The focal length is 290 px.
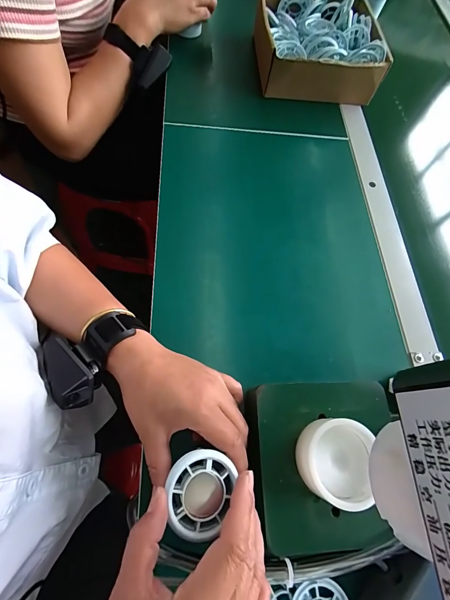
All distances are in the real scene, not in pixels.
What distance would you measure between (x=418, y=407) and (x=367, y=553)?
0.211 m

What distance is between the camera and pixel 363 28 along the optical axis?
18.94 inches

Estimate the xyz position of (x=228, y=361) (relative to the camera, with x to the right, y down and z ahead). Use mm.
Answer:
(5, 65, 317)

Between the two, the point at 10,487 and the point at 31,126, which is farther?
the point at 31,126

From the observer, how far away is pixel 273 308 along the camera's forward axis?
34.5 centimetres

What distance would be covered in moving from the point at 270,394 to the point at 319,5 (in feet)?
2.299

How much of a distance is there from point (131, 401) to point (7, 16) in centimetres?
46.9

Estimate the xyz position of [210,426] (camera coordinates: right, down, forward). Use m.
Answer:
(-0.011, 0.097, 0.228)

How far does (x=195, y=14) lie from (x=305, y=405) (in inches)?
25.53

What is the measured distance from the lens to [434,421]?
8.8cm

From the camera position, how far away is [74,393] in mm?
240

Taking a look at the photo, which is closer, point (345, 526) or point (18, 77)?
point (345, 526)

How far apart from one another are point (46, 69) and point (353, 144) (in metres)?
0.471

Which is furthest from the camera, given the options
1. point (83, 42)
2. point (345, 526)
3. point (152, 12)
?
point (83, 42)

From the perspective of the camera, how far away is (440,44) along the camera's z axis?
3.531 ft

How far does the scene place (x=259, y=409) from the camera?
0.257 meters

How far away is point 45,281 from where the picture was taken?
300 millimetres

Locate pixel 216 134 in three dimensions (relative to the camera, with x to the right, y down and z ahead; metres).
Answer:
(-0.012, -0.257, 0.447)

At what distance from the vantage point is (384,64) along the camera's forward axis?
46.1 centimetres

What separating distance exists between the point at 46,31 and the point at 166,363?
463mm

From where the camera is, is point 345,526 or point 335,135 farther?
point 335,135

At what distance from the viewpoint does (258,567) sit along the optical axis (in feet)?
0.631

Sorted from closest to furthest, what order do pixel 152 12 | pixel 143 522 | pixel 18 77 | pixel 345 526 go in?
1. pixel 143 522
2. pixel 345 526
3. pixel 18 77
4. pixel 152 12
